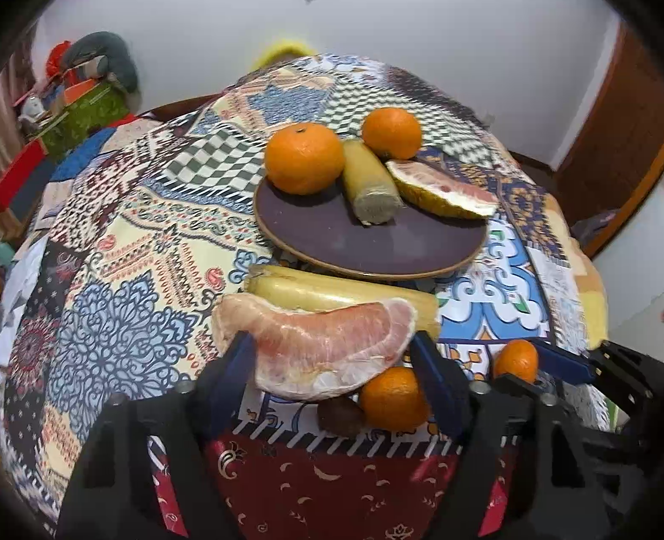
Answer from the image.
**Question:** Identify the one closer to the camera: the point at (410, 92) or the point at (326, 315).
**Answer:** The point at (326, 315)

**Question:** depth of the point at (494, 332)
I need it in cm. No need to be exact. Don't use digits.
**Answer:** Fifteen centimetres

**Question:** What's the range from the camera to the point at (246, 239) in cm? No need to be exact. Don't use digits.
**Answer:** Eighteen centimetres

